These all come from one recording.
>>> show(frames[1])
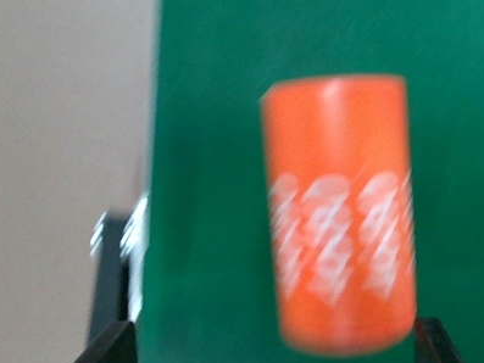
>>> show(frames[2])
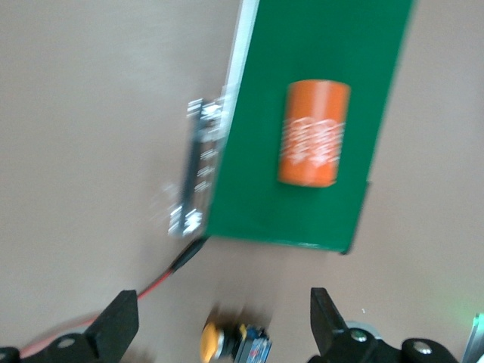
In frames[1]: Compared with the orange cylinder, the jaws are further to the left in the image.
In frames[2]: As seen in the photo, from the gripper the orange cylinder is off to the right.
